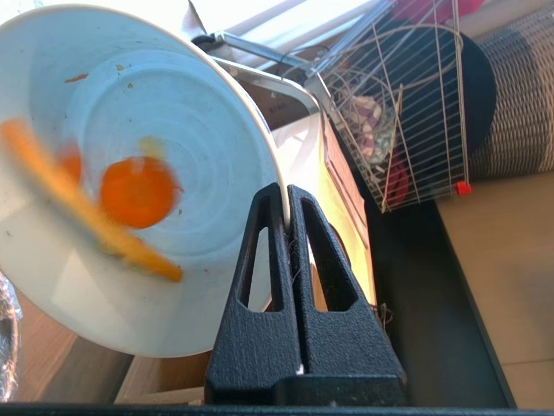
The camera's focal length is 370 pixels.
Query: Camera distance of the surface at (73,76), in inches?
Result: 5.8 inches or so.
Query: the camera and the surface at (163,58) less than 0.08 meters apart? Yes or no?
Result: No
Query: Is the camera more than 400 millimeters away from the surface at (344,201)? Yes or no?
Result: Yes
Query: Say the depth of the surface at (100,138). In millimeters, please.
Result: Around 170 millimeters.
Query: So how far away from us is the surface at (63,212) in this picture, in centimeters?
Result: It's roughly 17.4 centimeters from the lens.
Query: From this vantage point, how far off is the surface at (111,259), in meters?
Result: Depth: 0.184 meters.
